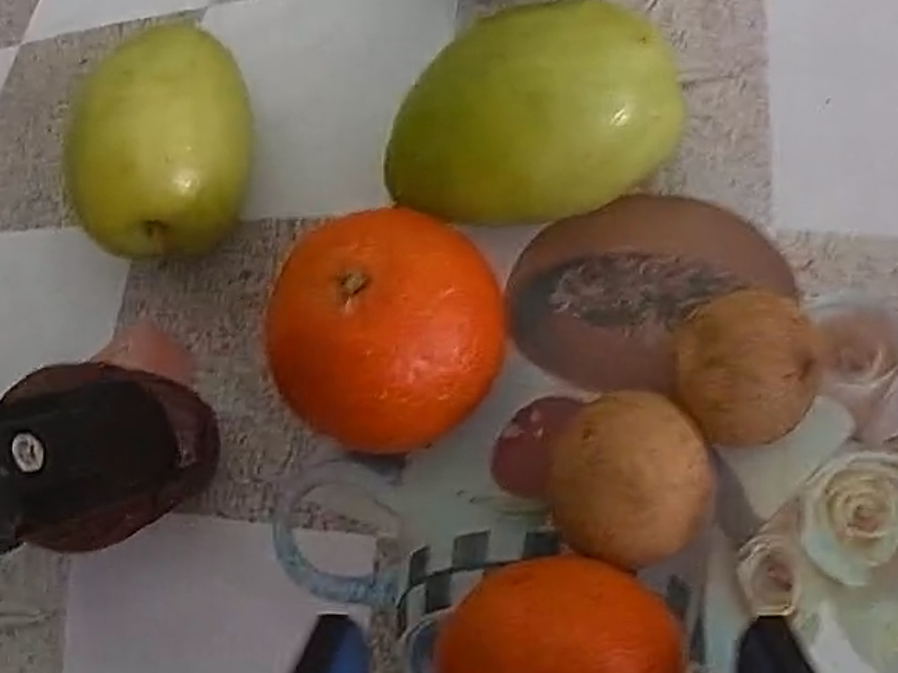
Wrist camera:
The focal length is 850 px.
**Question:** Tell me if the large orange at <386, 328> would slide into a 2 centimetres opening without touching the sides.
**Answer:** Nope

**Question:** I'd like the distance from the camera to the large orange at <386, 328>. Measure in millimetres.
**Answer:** 119 millimetres

